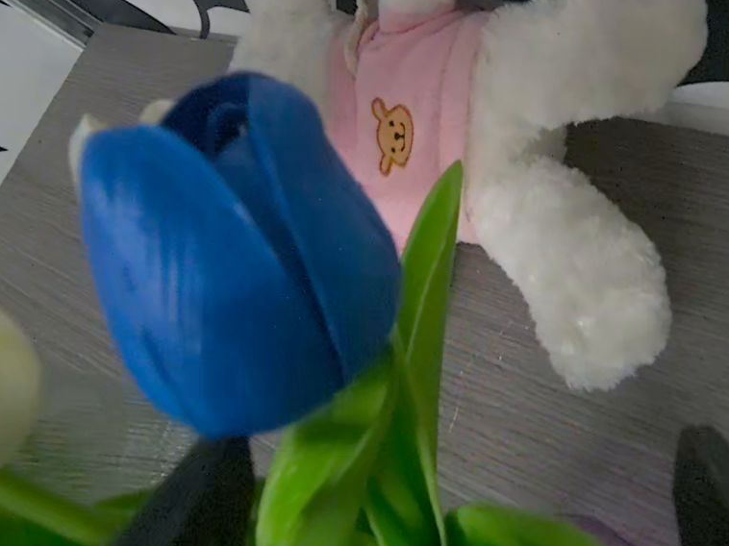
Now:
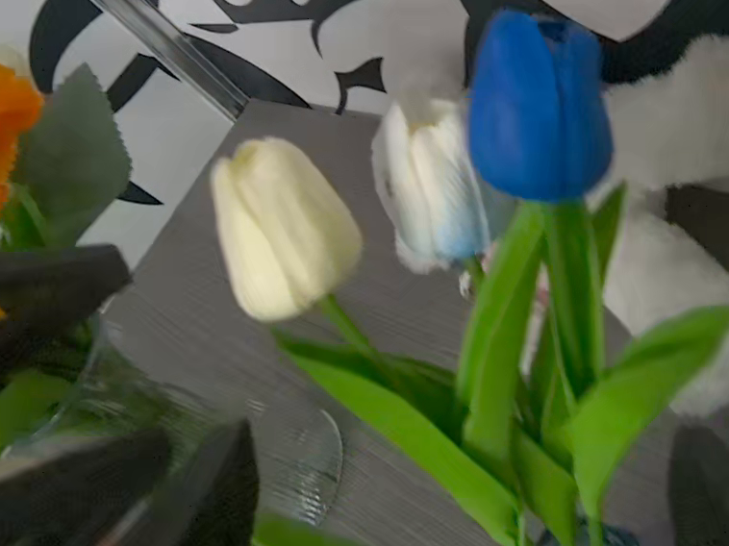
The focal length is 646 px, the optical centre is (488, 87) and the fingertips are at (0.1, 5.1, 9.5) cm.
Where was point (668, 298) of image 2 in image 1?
[565, 262]
